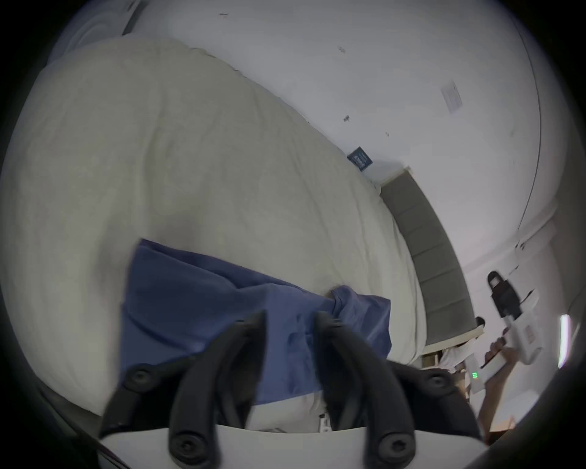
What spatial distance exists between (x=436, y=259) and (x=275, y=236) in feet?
2.965

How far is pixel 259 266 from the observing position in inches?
8.89

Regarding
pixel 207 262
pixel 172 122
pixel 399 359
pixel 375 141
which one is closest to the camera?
pixel 207 262

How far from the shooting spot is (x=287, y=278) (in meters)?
0.252

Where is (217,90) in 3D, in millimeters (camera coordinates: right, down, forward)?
(-213, -409, 345)

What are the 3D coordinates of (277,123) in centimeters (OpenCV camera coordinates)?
(-5.1, -37.0, 49.6)

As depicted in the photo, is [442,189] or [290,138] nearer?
[290,138]

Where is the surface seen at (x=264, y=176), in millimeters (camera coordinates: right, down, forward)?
(-54, -111, 314)

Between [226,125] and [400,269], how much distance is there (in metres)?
0.845

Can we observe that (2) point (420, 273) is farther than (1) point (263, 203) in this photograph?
Yes

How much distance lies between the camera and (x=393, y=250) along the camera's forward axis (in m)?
0.736

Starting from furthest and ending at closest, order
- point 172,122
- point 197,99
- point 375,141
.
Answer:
point 375,141
point 197,99
point 172,122

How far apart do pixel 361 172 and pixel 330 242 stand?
3.469 ft

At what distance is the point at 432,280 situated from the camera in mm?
687

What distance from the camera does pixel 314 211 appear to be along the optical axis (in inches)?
15.29

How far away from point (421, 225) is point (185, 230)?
111.1 cm

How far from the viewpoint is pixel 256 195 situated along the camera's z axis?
10.95 inches

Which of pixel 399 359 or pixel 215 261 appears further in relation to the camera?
pixel 399 359

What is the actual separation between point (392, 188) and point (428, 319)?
91.3 cm

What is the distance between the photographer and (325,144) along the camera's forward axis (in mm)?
788

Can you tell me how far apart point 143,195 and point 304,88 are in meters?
1.021

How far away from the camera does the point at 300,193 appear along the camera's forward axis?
1.242 feet

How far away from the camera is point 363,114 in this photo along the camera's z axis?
858 millimetres
